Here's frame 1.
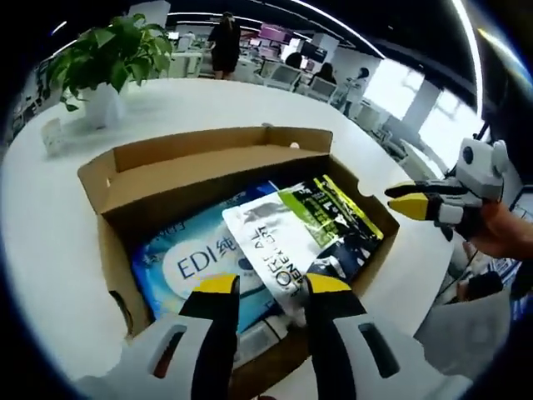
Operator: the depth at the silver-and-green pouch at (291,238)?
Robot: Looks like 15.4cm.
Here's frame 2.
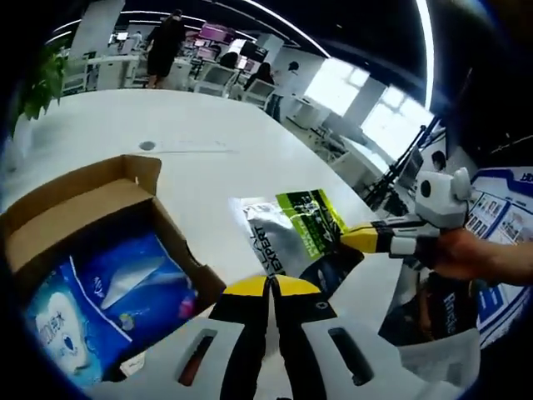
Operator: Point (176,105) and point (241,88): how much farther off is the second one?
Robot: Estimated 197.8cm.
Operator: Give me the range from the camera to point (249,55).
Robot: Point (249,55) sits about 280.7cm away.
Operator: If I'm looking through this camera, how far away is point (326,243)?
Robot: 18.3cm, roughly.
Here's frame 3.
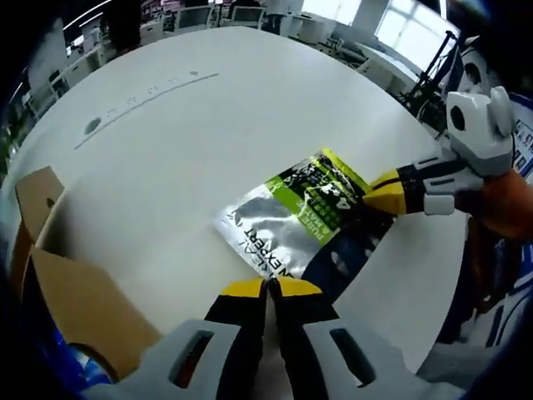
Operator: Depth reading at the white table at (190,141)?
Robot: The white table at (190,141) sits about 17.9cm away.
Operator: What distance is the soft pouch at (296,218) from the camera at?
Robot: Somewhere near 15.4cm.
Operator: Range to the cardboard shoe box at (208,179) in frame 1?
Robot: Roughly 14.4cm from the viewpoint.
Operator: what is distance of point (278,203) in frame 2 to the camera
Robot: Depth: 16.8cm.
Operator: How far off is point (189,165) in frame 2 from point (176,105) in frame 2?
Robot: My estimate is 41.2cm.
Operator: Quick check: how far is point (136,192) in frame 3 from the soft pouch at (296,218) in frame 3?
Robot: My estimate is 15.8cm.
